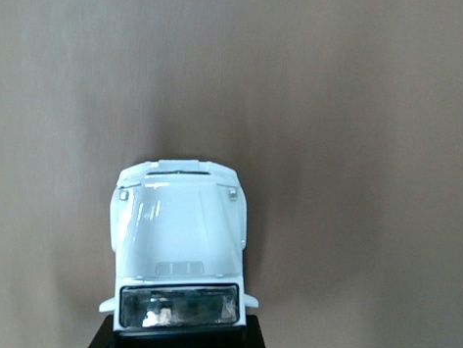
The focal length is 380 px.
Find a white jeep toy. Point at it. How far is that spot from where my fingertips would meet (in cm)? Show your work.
Where the fingertips would meet: pixel (180, 334), depth ≈ 16.4 cm
White jeep toy: pixel (178, 211), depth ≈ 13.0 cm
Forward = object depth - fingertip depth = 13.0 - 16.4 = -3.4 cm
Right of the fingertips ≈ 0.1 cm
Down from the fingertips ≈ -5.5 cm
Distance = √(forward² + right² + down²) = √((-3.4)² + 0.1² + (-5.5)²) = 6.5 cm
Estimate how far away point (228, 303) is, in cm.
12.5
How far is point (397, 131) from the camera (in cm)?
16.3
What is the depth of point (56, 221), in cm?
15.9
